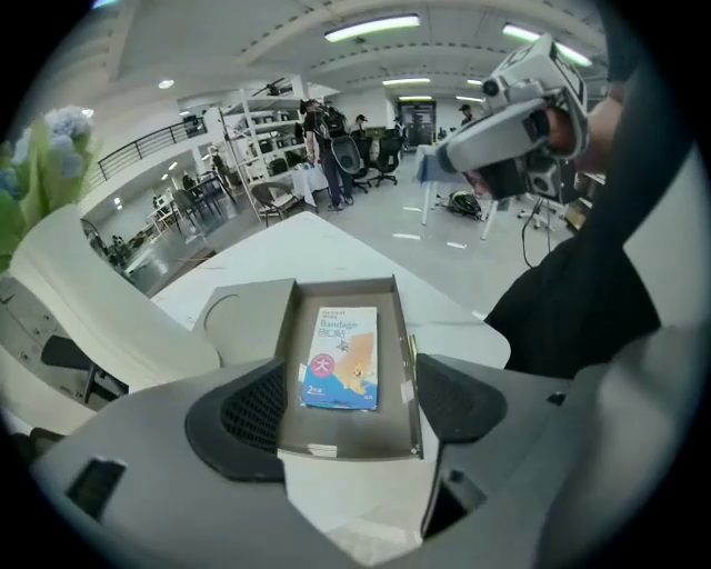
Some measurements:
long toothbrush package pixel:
Not in this picture
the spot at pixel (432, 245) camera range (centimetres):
159.4
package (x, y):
(340, 358)
